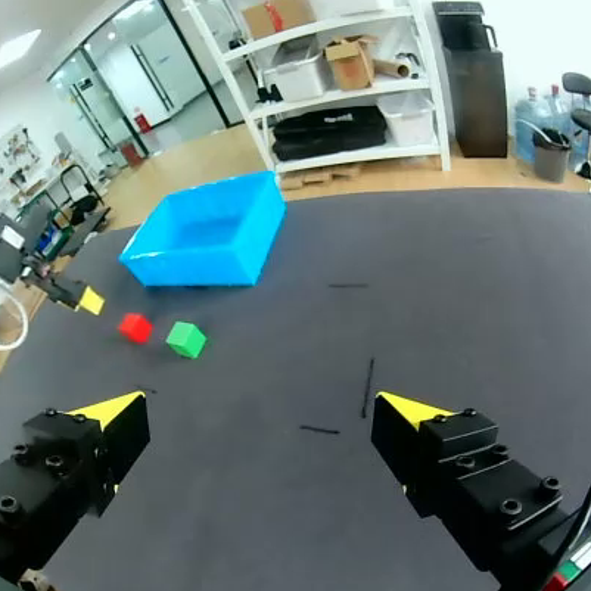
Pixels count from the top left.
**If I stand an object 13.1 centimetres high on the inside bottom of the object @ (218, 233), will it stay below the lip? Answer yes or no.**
No

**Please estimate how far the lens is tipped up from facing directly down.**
43 deg

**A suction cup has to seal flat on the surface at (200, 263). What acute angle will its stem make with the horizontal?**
1 deg

